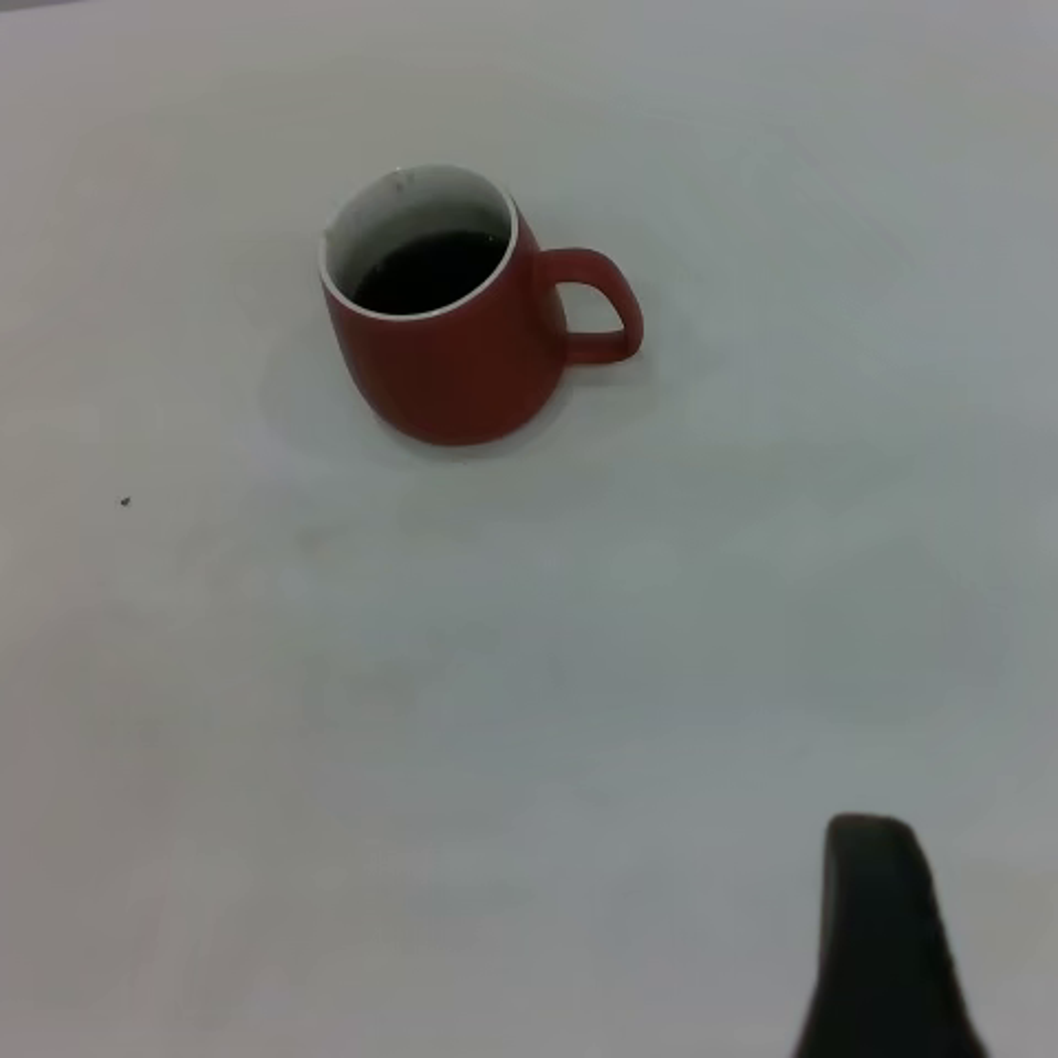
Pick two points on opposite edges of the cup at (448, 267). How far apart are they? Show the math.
Physical size ≈ 11.2 cm
Edges: (389, 175), (539, 408)
Size in pixels = sqrt((539 - 389)^2 + (408 - 175)^2) = 277 px
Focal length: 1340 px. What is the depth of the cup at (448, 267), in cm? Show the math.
Distance = focal length * physical size / size in pixels = 1340 * 11.2 / 277 = 54.2 cm
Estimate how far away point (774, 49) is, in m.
0.67
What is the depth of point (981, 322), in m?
0.58
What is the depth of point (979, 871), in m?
0.47
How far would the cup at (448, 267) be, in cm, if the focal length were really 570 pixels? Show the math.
Distance = focal length * physical size / size in pixels = 570 * 11.2 / 277 = 23.0 cm
